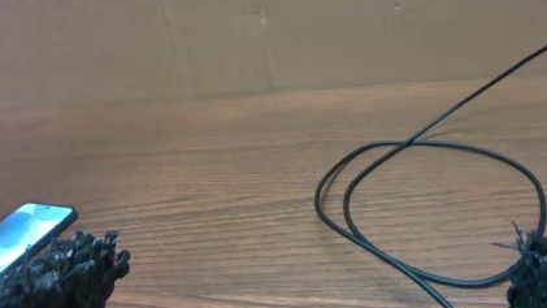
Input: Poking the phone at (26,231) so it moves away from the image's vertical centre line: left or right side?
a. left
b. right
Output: b.
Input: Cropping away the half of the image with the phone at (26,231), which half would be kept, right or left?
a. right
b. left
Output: a.
